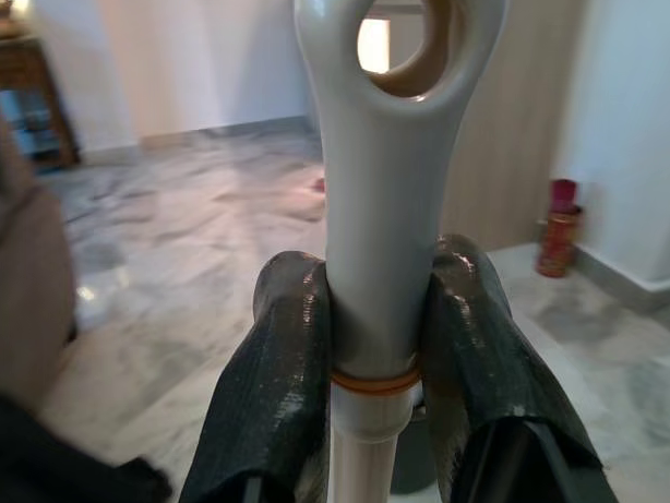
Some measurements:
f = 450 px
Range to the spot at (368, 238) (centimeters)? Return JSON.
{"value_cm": 7}
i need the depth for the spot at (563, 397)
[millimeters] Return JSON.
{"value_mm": 67}
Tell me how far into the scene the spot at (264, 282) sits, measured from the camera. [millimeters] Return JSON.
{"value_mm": 110}
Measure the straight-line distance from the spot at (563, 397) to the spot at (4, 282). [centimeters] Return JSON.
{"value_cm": 104}
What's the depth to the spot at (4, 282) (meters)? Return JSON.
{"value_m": 0.87}
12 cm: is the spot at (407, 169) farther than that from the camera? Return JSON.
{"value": false}
